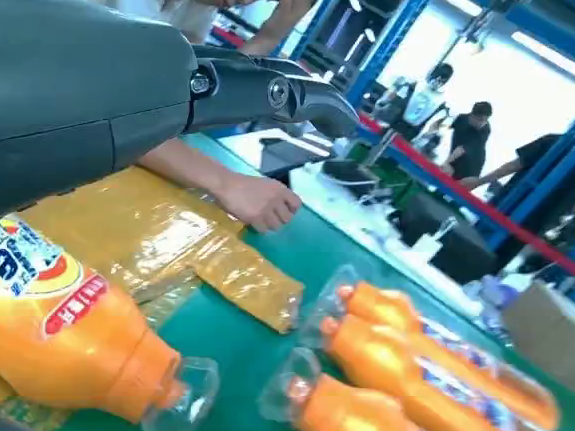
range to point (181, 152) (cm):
56.0
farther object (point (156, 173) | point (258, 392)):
point (156, 173)
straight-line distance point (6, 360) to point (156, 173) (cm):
38.4
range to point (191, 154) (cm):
56.5
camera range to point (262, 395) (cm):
33.8
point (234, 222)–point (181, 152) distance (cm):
11.7
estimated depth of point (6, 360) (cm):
21.4
